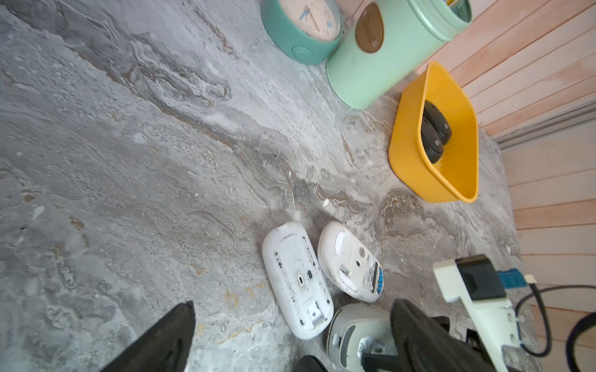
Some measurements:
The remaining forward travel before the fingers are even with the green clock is 28 cm.
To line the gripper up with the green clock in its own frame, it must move 15 cm up.
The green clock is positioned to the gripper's right.
